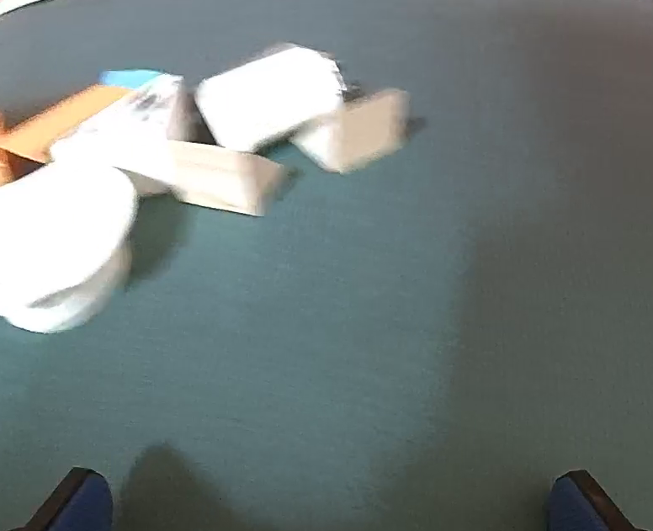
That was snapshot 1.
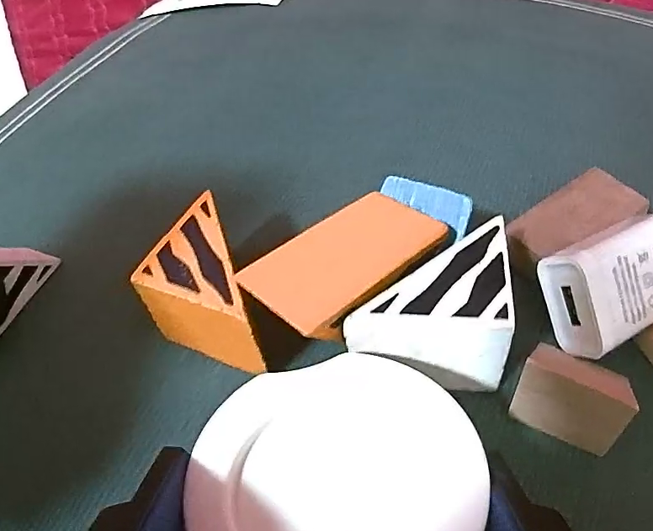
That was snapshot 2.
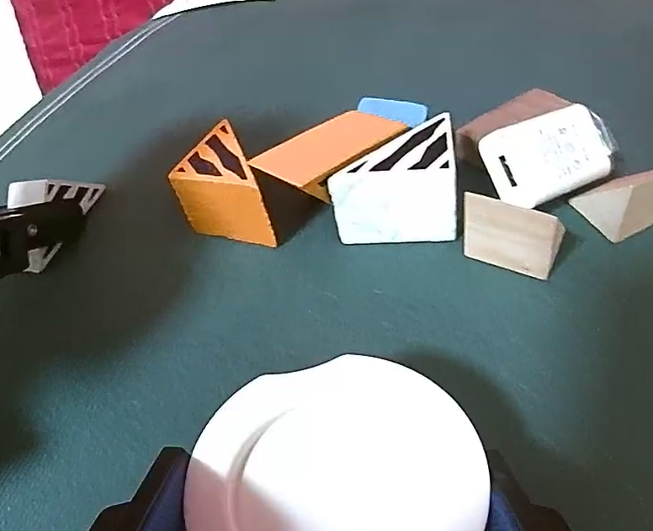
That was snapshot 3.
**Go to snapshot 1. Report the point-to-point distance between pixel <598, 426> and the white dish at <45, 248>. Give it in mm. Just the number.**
168

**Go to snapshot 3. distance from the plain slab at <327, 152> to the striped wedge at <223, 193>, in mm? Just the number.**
40

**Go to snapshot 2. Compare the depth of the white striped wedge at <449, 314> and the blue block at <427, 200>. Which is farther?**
blue block

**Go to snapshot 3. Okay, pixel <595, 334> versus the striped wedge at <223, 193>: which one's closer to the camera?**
pixel <595, 334>

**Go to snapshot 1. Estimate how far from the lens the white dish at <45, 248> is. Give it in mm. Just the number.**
146

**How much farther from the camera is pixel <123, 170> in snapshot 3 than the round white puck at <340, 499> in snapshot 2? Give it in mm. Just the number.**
165

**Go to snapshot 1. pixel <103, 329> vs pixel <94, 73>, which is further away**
pixel <94, 73>

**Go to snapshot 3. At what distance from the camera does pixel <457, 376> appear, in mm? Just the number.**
142

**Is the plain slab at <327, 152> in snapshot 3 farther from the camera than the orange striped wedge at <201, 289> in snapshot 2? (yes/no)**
Yes.

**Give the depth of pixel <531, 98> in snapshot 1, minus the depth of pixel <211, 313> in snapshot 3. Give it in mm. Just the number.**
50

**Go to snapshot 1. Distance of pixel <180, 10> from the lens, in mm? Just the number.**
333

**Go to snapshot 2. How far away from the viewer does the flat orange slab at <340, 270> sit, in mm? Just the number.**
136

